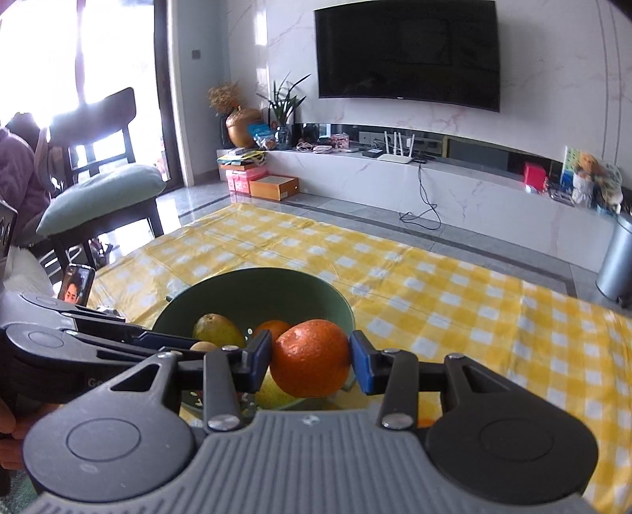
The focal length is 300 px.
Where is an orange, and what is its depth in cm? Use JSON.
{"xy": [310, 363], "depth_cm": 12.0}
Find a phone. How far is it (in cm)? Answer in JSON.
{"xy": [78, 279], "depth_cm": 30.5}
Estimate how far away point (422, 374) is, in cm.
8.6
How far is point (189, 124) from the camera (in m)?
2.29
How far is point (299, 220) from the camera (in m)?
0.66
